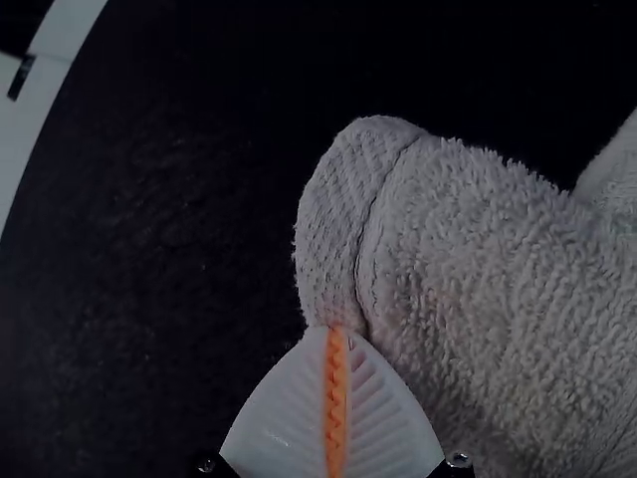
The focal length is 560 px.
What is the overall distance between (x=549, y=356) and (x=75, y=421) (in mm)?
214

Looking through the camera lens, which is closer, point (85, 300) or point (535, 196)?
point (535, 196)

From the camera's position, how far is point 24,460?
0.26m

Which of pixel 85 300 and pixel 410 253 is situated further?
pixel 85 300

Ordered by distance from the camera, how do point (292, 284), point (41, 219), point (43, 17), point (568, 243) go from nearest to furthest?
point (568, 243)
point (292, 284)
point (41, 219)
point (43, 17)

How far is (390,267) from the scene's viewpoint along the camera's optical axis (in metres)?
0.14

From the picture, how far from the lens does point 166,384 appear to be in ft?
0.64

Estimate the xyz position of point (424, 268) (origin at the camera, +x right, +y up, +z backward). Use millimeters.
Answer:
(24, -5, -135)

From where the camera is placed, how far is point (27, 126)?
38.3cm

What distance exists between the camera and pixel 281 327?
169 millimetres

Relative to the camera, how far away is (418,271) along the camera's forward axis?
13.5 cm

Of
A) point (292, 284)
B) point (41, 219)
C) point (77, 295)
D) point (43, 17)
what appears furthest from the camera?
point (43, 17)

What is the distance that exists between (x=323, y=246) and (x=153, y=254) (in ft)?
0.31

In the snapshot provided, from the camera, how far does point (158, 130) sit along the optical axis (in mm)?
229

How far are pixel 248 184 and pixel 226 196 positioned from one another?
1.1 cm

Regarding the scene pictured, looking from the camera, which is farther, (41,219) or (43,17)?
(43,17)

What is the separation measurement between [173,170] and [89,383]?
10.6 centimetres

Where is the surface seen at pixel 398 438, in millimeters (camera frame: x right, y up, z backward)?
(15, -39, -107)

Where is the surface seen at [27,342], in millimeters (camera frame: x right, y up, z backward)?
(-173, -54, -270)

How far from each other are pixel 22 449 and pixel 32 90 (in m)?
0.30

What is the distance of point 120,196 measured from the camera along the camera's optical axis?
0.23m

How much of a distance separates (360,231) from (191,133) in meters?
0.10

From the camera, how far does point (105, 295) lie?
228 millimetres
